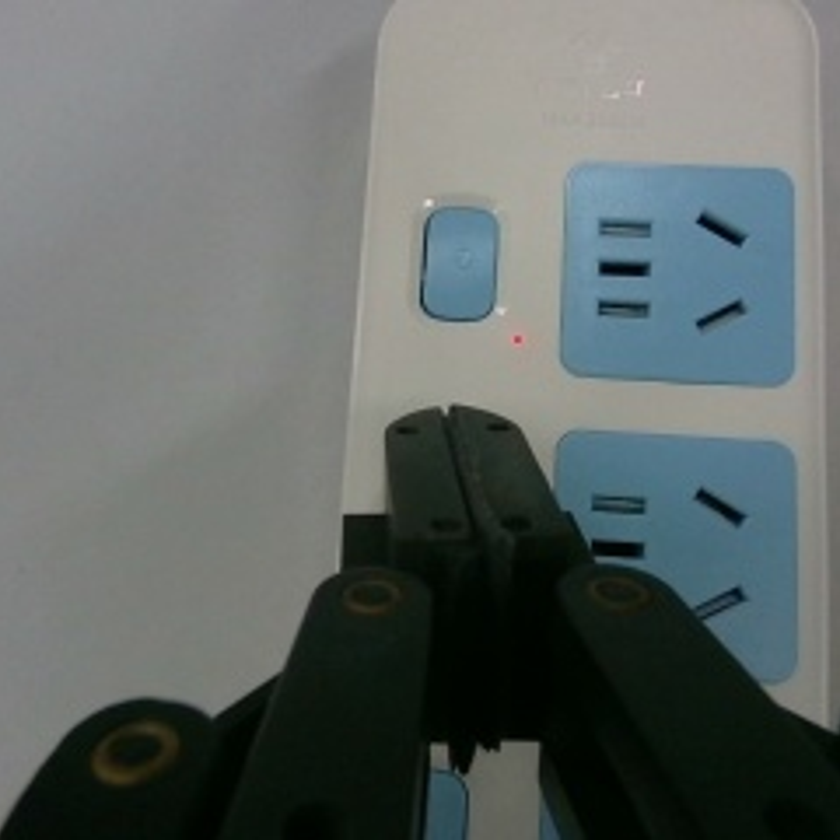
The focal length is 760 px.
Where is the power strip located with respect to the camera? Answer as x, y, z in cm, with axes x forward, y right, z down. (11.9, 3.3, -2.6)
where is the blue switch relative to the camera? answer as x, y, z in cm, using x forward, y right, z down. (12.1, 1.2, -2.5)
